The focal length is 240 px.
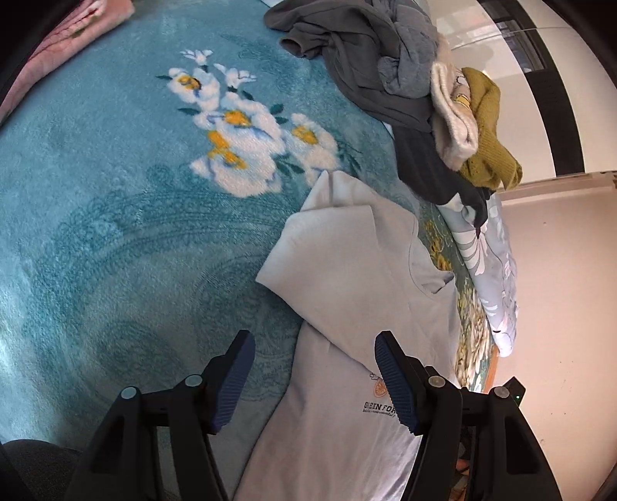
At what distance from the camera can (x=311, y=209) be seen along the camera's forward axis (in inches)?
8.11

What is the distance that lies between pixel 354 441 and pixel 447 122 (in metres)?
0.411

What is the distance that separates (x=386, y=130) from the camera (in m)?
0.322

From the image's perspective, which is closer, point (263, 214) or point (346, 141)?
point (263, 214)

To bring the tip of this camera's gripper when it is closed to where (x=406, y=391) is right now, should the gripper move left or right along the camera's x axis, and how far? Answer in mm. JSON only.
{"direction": "right", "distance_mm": 36}

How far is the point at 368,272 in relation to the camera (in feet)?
0.756

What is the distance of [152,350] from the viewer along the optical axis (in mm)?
123

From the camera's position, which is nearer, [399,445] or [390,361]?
[390,361]

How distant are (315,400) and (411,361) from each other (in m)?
0.135

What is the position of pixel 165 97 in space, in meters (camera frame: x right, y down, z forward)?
(-0.127, -0.150, 0.133)

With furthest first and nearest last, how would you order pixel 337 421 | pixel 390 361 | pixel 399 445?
1. pixel 399 445
2. pixel 337 421
3. pixel 390 361

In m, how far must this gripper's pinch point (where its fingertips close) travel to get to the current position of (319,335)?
0.073

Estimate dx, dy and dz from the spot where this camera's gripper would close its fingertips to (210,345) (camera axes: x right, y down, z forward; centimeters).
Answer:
(-7.1, 1.7, 1.9)

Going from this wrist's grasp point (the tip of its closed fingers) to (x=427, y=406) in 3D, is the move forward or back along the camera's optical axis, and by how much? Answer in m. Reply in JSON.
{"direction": "back", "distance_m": 0.065}

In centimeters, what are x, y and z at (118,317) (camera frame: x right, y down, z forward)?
(-12.3, 2.9, 11.1)

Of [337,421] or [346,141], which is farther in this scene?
[346,141]

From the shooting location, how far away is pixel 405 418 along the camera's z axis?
0.071 meters

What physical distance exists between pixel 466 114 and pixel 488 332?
72.9 centimetres

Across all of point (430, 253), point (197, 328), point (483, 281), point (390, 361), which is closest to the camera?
point (390, 361)

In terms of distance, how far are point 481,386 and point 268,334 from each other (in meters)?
0.843

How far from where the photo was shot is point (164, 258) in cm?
13.7

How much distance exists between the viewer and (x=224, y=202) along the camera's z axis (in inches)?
6.55

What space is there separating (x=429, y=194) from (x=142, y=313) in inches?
15.97

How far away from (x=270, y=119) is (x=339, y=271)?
6.48 inches

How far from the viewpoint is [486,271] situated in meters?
0.478

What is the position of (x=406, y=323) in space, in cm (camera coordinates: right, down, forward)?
(11.6, 6.5, 27.1)

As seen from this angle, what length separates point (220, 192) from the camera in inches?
6.49
